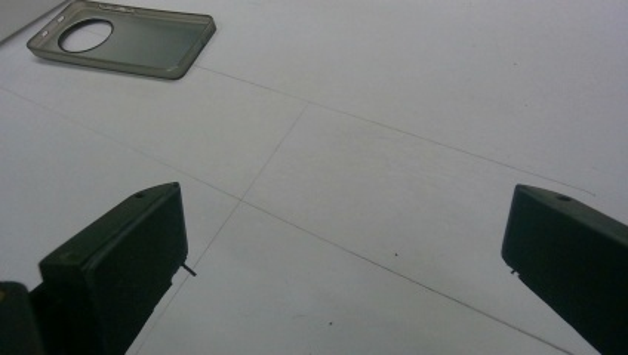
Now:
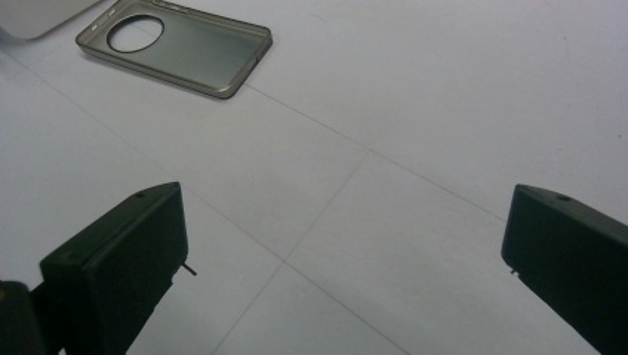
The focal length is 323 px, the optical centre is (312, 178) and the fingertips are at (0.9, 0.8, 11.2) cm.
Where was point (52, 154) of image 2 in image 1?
[14, 146]
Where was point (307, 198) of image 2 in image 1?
[257, 148]
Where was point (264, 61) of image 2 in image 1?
[209, 44]
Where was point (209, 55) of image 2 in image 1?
[157, 45]
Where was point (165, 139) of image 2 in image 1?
[122, 119]
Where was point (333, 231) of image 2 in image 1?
[283, 169]
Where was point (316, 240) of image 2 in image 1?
[267, 179]
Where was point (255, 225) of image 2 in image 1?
[212, 176]
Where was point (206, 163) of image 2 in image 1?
[163, 133]
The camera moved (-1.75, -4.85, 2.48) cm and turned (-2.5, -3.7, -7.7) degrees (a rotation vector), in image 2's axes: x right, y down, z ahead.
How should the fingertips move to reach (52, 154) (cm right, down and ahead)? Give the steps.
Same point in image 1: (14, 146)
Lens distortion: small
Without the rotation = (14, 146) rotated by (2.5, 3.7, 7.7) degrees = (56, 97)
Disparity in y = 97 - 154 = -57 px
Pixels from centre = 97 - 178 = -81 px
Depth = (focal length · move down - pixels from centre · move ahead) / disparity = (323 · (-4.85) - (-81) · 2.48) / (-57) = (-1566.55 - (-200.88)) / (-57) = -1365.67 / (-57) = 24.0 cm
Right of the camera ≈ -19.6 cm
Down from the camera ≈ -1.8 cm
From the fingertips = (right, down, depth) - fingertips = (-19.6, -1.8, 24.0) - (0.9, 0.8, 11.2) = (-20.5, -2.6, 12.8) cm
Between the fingers? no
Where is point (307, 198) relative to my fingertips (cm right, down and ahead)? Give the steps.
Same point in image 1: (257, 148)
Lens distortion: small
Without the rotation = (257, 148) rotated by (2.5, 3.7, 7.7) degrees = (283, 128)
Disparity in y = 128 - 198 = -70 px
Pixels from centre = 128 - 178 = -50 px
Depth = (focal length · move down - pixels from centre · move ahead) / disparity = (323 · (-4.85) - (-50) · 2.48) / (-70) = (-1566.55 - (-124)) / (-70) = -1442.55 / (-70) = 20.6 cm
Right of the camera = (x - centre x) · depth / focal length = (307 - 312) · 20.6 / 323 = -0.3 cm
Down from the camera = (y - centre y) · depth / focal length = (198 - 178) · 20.6 / 323 = 1.3 cm
From the fingertips = (right, down, depth) - fingertips = (-0.3, 1.3, 20.6) - (0.9, 0.8, 11.2) = (-1.2, 0.5, 9.4) cm
Between the fingers? no
